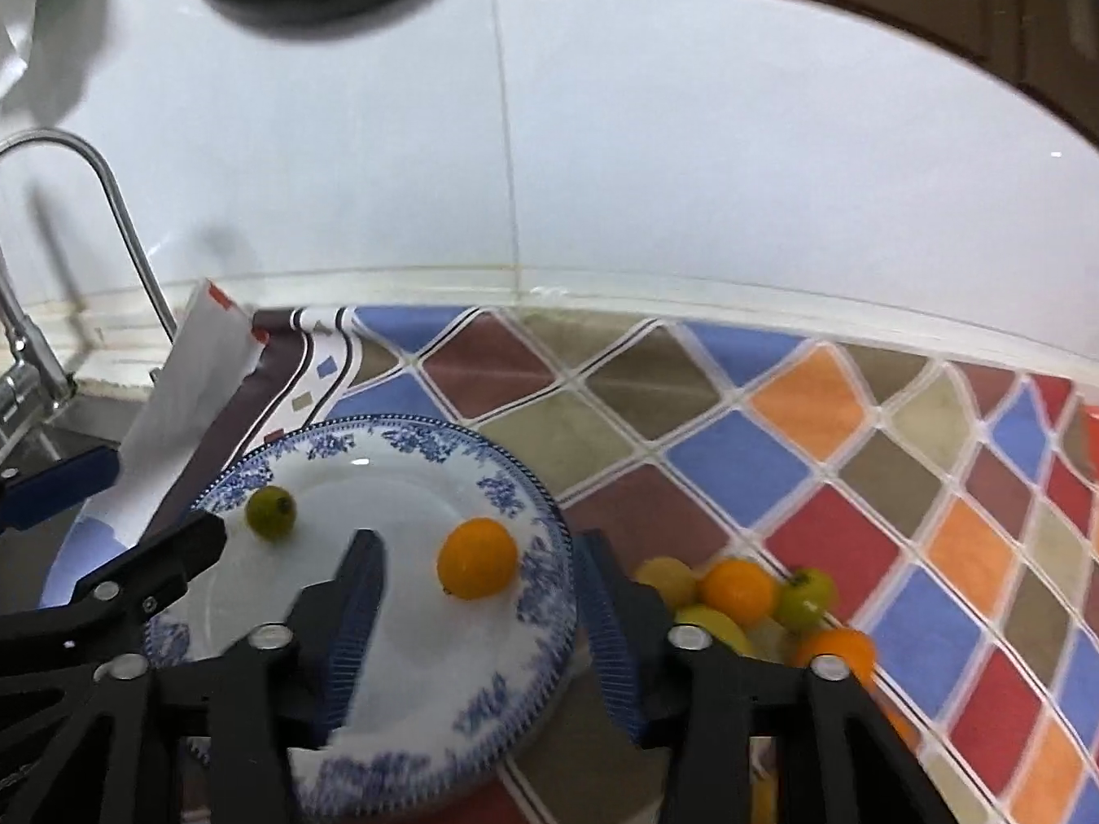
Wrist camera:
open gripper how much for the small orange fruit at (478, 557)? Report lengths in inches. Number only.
1.4
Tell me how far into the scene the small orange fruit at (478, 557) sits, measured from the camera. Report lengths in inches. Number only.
8.1
